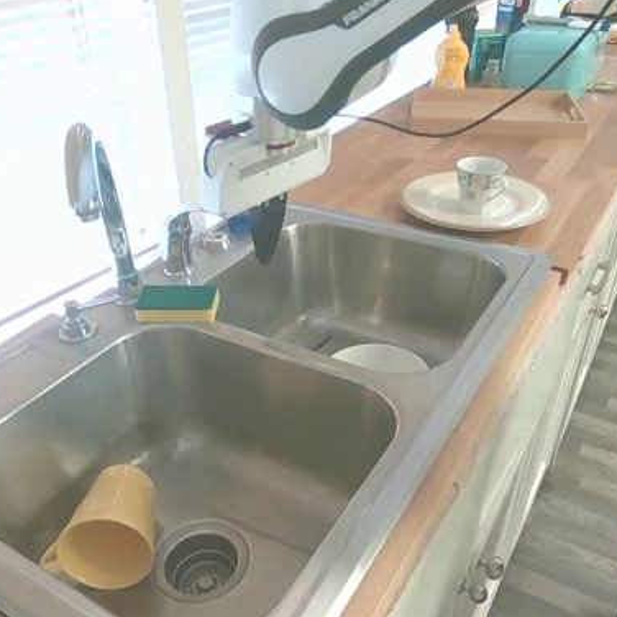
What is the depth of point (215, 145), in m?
0.693
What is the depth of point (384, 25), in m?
0.527
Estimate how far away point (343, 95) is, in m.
0.573
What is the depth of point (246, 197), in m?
0.745
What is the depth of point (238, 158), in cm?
70.6
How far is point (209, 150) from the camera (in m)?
0.688
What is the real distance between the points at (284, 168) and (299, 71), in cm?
21.7
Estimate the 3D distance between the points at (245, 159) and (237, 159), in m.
0.014
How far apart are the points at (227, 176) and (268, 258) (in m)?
0.159
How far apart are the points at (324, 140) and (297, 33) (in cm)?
25.9
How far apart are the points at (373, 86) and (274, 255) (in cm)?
27.0
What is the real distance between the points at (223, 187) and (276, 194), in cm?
10.4
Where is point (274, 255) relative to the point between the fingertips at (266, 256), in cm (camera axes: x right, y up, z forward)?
1.1, 0.1, -0.6
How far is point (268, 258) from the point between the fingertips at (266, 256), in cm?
1.5
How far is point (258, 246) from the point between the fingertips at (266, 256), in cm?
2.2
